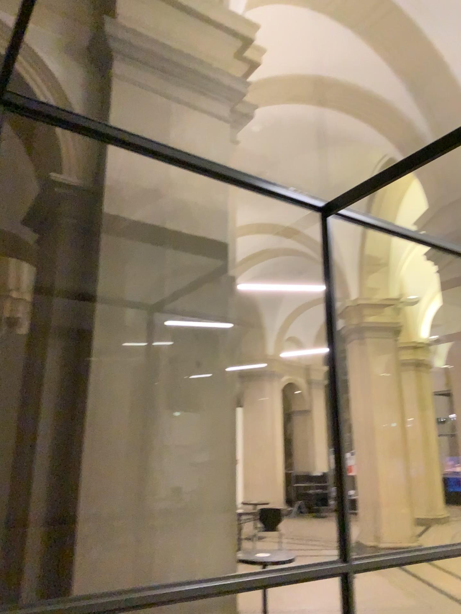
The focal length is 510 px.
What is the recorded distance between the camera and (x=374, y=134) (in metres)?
2.61

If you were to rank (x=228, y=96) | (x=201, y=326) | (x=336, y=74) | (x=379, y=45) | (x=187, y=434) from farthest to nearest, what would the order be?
1. (x=201, y=326)
2. (x=187, y=434)
3. (x=228, y=96)
4. (x=336, y=74)
5. (x=379, y=45)

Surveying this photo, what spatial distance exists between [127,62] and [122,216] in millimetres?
988

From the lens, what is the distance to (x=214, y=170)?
2.85 metres

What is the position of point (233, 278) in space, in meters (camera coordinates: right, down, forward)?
(0.02, -0.16, 3.58)

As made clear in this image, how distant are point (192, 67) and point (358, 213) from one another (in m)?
1.65

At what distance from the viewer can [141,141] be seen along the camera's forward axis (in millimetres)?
2643

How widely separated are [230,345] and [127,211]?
1.09 m

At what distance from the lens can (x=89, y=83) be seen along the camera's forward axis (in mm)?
2279

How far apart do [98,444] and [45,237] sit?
1272mm

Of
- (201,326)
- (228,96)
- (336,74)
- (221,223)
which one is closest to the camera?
(336,74)

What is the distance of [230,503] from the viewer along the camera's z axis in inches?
121

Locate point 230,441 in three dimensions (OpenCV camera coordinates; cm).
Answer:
(1, 87, 317)

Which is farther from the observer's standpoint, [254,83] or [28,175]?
[28,175]

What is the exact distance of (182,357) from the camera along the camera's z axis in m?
2.94

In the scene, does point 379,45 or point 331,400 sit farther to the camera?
point 331,400

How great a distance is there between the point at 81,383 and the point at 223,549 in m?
1.28

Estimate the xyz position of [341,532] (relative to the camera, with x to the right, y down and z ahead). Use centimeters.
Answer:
(59, 124, 272)

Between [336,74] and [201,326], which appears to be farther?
[201,326]

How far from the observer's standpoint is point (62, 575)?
2.38 meters

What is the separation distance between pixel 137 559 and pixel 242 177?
209cm

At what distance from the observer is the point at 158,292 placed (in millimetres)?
2957

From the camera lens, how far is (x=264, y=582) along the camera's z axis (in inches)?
96.7
